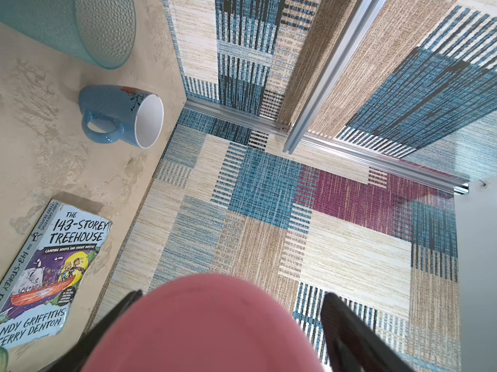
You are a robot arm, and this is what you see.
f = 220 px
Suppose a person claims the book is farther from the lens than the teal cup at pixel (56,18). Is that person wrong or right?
Right

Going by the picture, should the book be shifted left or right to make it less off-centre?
Right

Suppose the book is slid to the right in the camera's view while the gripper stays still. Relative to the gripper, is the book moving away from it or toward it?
Toward it

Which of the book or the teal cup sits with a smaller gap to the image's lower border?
The book

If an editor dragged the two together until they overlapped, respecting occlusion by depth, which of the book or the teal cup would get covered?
The book

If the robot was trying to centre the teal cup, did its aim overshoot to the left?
No

